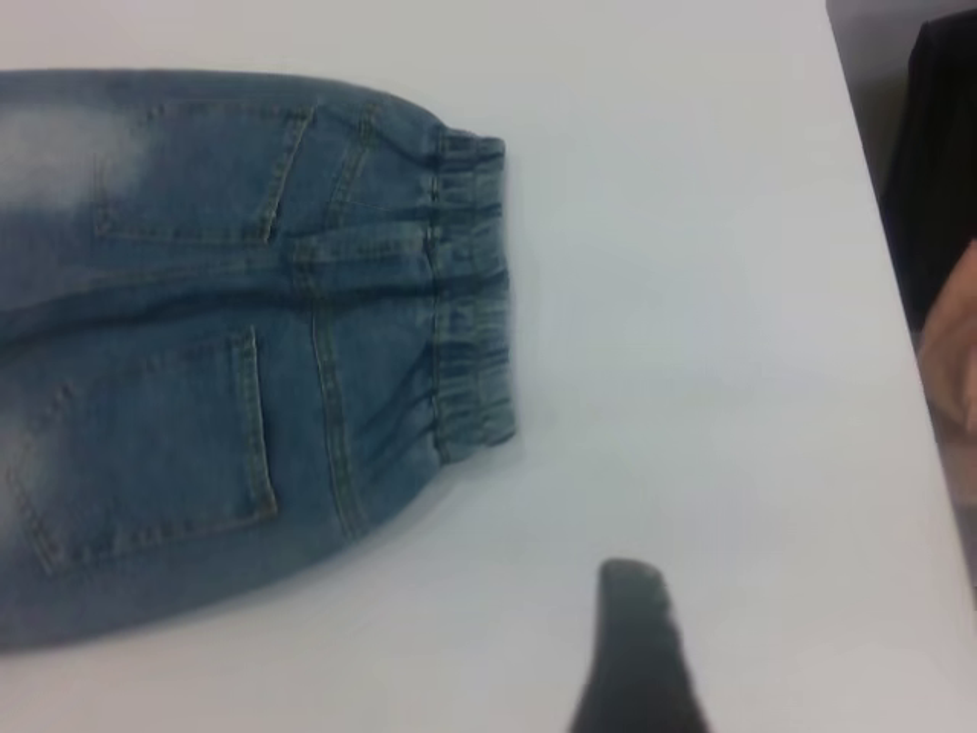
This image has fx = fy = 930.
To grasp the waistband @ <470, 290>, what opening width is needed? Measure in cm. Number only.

3.9

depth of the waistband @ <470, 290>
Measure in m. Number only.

0.504

